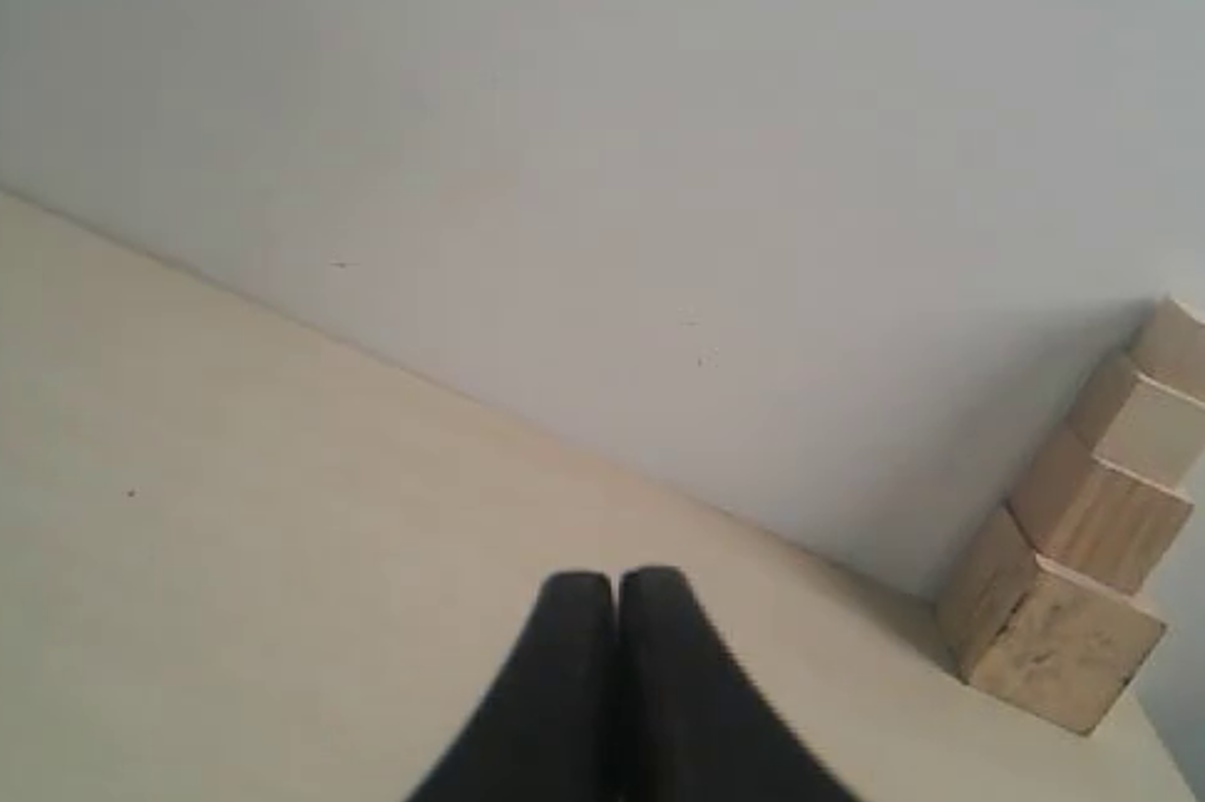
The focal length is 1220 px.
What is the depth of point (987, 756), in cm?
59.5
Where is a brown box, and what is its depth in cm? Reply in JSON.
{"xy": [1037, 634], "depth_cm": 64.4}
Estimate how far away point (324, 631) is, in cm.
45.9
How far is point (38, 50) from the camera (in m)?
0.626
